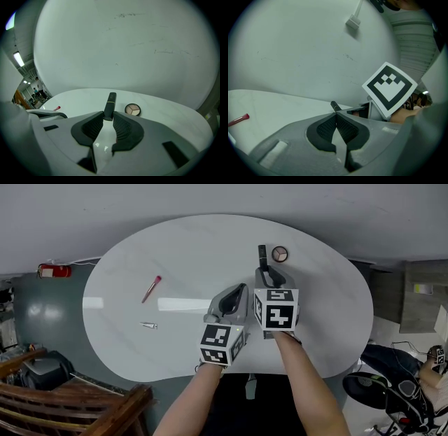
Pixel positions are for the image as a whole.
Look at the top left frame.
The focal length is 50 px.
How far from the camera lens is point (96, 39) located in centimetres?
17.5

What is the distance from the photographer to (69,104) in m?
0.254

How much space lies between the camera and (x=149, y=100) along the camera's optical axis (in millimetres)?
170

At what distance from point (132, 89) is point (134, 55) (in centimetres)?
15.9

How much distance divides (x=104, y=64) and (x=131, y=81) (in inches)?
6.04

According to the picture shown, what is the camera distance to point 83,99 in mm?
265

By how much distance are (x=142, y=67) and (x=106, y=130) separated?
26.2 centimetres

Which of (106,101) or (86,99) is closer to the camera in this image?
(106,101)

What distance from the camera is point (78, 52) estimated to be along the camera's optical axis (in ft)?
0.757

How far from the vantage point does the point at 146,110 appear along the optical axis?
145mm

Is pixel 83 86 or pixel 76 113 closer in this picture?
pixel 76 113

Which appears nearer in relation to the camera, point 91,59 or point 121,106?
point 121,106

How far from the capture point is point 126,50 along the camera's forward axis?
0.567ft

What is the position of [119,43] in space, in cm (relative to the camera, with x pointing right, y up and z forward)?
(3.8, 16.6, 16.5)

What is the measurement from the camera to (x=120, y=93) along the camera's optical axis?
0.242 metres

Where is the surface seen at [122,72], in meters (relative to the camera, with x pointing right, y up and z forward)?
(0.061, 0.064, 0.227)

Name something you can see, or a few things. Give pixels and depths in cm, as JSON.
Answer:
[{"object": "round compact", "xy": [133, 109], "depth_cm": 14.5}, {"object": "black makeup tube", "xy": [110, 104], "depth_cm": 11.6}]

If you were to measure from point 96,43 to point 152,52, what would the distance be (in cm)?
23.0
